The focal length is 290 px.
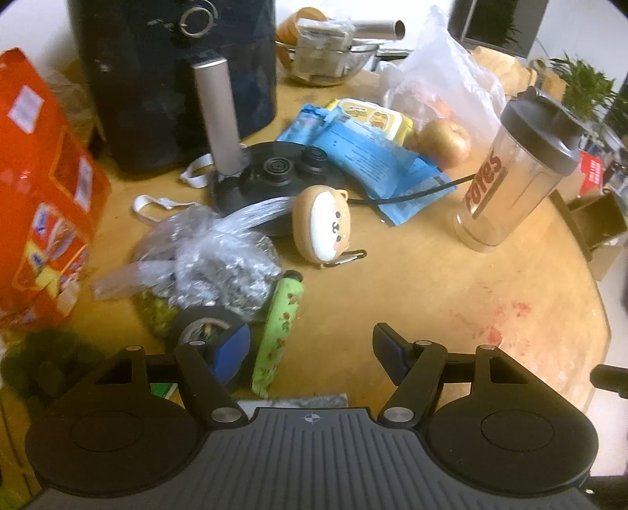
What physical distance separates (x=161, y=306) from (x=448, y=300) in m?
0.255

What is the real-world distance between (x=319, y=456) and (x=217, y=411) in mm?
27

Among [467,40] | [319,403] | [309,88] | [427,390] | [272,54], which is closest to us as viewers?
[427,390]

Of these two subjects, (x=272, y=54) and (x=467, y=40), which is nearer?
(x=272, y=54)

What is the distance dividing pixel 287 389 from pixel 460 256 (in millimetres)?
224

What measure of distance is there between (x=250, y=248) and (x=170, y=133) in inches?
7.11

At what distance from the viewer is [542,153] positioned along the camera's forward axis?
0.548ft

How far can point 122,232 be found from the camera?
26.9cm

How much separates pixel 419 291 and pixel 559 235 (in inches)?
11.90

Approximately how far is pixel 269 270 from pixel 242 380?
9.0 cm

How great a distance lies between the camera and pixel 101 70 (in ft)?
0.603

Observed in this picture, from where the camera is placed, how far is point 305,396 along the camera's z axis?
207 millimetres

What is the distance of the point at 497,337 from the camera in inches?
9.55

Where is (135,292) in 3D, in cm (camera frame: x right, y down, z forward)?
(-14.1, 2.5, 20.3)

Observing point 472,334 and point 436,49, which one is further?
point 436,49

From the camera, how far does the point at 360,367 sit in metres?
0.222

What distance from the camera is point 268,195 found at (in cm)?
27.4

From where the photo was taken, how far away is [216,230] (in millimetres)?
215

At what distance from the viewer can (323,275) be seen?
0.263 meters

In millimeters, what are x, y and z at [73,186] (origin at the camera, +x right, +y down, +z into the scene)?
(-211, -67, 188)

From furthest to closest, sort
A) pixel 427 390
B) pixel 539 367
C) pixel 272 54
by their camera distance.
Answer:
pixel 272 54
pixel 539 367
pixel 427 390

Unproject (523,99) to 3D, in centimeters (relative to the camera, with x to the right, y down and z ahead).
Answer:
(19.2, -14.7, 18.0)

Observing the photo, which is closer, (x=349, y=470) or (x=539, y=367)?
(x=349, y=470)
